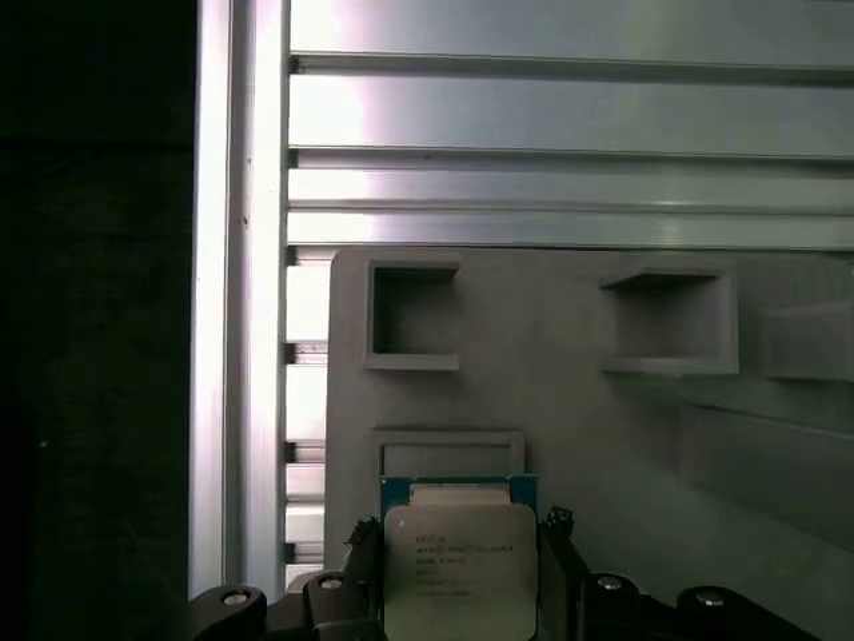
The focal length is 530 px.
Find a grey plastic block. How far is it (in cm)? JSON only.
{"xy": [677, 307], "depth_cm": 20.3}
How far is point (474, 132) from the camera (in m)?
0.22
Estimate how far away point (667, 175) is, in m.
0.23
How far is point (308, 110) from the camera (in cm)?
21.9
